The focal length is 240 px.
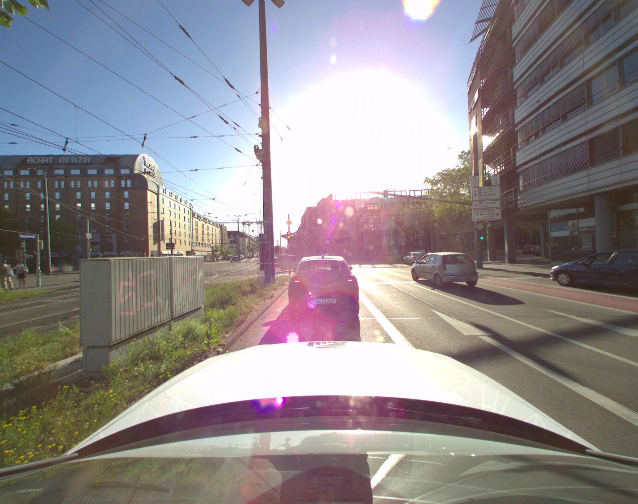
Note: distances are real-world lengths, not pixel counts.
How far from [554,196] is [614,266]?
31.5ft

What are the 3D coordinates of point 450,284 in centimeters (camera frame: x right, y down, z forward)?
(504, 131, 949)

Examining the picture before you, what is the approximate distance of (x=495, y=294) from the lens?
823cm

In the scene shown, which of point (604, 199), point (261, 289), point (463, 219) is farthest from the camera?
point (463, 219)

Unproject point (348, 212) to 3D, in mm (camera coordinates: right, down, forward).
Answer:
(7777, -11721, 74586)

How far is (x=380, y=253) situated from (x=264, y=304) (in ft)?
222

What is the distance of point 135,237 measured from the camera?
59.5m

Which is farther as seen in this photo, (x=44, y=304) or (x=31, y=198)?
(x=31, y=198)

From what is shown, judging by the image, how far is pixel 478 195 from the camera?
2019 cm

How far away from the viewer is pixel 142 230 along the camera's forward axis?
195ft

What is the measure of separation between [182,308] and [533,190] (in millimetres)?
22374

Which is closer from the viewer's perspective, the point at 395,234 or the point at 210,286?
the point at 210,286

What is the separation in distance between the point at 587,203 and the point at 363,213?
59758 mm

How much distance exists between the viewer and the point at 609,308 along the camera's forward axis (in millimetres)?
6050

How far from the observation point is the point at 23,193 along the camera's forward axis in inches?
2288

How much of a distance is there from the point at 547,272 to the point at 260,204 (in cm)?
1677

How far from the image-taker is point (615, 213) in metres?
13.1

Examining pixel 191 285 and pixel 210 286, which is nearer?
pixel 191 285

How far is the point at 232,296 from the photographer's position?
25.7 ft

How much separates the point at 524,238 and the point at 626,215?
276 feet

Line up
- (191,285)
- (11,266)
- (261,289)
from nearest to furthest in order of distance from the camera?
(191,285)
(261,289)
(11,266)

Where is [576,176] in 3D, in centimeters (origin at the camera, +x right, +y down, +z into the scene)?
(1469, -425, 1384)

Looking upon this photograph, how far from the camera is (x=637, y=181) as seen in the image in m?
11.2
